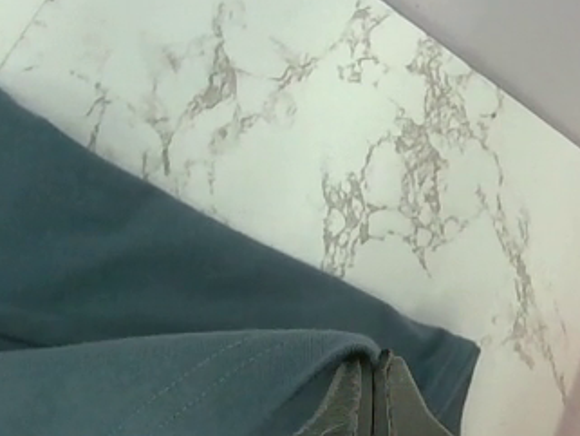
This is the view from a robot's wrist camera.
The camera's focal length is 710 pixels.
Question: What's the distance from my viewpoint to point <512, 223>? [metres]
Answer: 0.351

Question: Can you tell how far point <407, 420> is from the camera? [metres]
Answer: 0.102

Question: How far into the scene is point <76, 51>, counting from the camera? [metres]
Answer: 0.297

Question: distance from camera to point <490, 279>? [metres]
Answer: 0.339

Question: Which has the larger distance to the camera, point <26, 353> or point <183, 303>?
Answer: point <183, 303>

